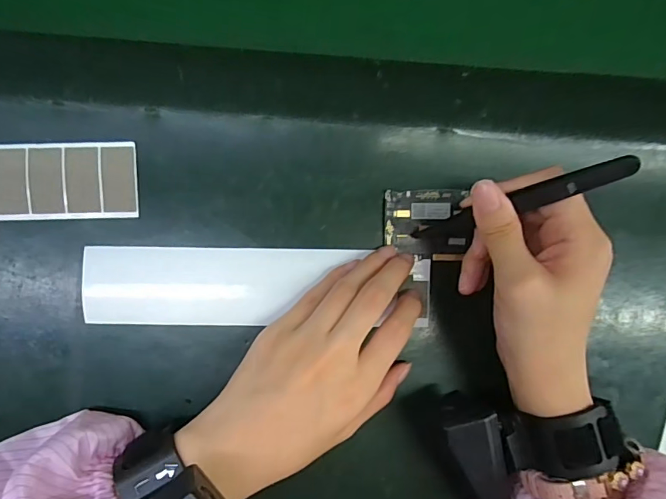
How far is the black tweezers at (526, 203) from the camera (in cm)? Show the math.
Opposite edges: (416, 238), (638, 158)
Real size across the line of sight: about 12.8 cm
Size in pixels = sqrt((638 - 416)^2 + (238 - 158)^2) = 236 px
Focal length: about 460 px
Distance from the camera = focal length * real size / size in pixels = 460 * 12.8 / 236 = 24.9 cm
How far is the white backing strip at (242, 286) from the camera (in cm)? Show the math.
Opposite edges: (84, 253), (369, 253)
Real size across the line of sight: about 18.0 cm
Size in pixels = 369 - 84 = 285 px
Distance from the camera = focal length * real size / size in pixels = 460 * 18.0 / 285 = 29.1 cm
